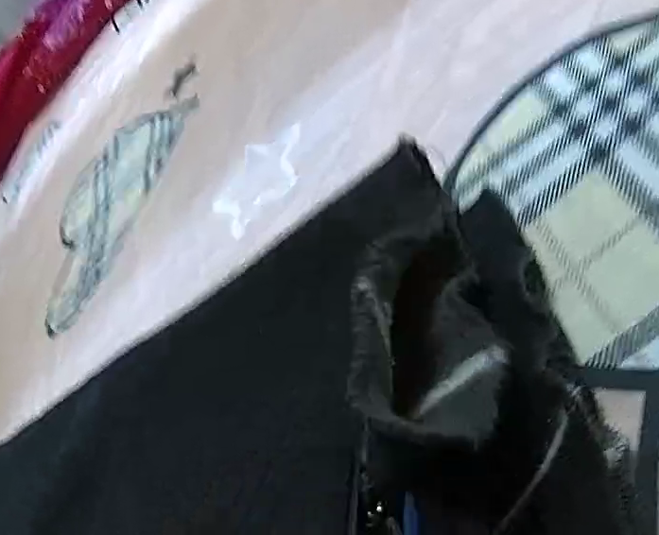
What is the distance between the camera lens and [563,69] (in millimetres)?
172

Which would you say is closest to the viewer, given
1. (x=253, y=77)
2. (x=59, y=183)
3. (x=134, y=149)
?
(x=253, y=77)

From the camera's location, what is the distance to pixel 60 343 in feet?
1.288

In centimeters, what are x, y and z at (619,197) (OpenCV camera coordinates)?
(7.6, -2.0, 13.8)

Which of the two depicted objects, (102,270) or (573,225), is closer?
(573,225)

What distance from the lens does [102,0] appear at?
85.5 cm

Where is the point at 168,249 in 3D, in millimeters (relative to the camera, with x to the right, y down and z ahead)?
(-93, -12, 328)

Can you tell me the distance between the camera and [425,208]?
17.7cm

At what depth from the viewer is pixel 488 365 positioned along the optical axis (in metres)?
0.116

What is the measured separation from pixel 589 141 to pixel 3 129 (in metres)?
1.097

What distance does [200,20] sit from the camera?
54.3 centimetres

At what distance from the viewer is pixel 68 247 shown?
18.91 inches

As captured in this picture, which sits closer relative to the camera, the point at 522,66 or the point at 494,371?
the point at 494,371

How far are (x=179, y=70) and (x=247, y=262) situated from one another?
32.4 cm

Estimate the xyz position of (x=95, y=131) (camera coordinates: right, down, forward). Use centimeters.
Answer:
(-26.1, -15.4, 60.1)

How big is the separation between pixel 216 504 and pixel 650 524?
0.446 ft

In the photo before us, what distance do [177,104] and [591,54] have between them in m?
0.365

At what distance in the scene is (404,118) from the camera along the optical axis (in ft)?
0.733

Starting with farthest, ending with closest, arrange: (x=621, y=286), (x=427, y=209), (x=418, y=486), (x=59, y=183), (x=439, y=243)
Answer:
1. (x=59, y=183)
2. (x=427, y=209)
3. (x=439, y=243)
4. (x=621, y=286)
5. (x=418, y=486)

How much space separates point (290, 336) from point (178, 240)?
0.148 m

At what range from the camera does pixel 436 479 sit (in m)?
0.100

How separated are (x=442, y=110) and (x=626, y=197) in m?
0.089

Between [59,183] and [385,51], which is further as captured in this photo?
[59,183]
